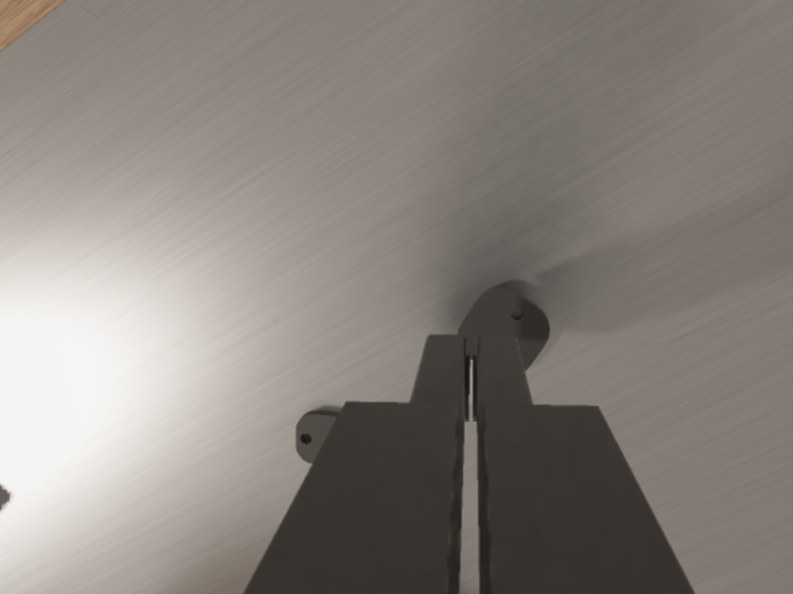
To center the gripper on the surface at (589, 212), go left or right? Use a full sentence.

The surface at (589, 212) is positioned to the gripper's right.

Is the surface at (680, 383) left or right of the robot hand? Use a full sentence.

To line up with the surface at (680, 383), the gripper must shift right.

distance camera the key at (501, 321)
[m] Use a full sentence.

The key at (501, 321) lies at roughly 0.165 m from the camera.

how much distance between gripper fingers and the surface at (686, 44)
[m] Use a full sentence.

The gap between the jaw tips and the surface at (686, 44) is about 0.111 m.

Give the along-axis distance from the fingertip plane to the surface at (680, 383). [m] Use a full sentence.

The fingertips would come level with the surface at (680, 383) after a forward move of 0.017 m.

In the wrist camera image, what side-to-side and up-down translation aligns the tool tip with the key at (501, 321) (m)? Use a full sentence.

You point straight at the key at (501, 321) after moving 0.009 m to the right and 0.008 m up.

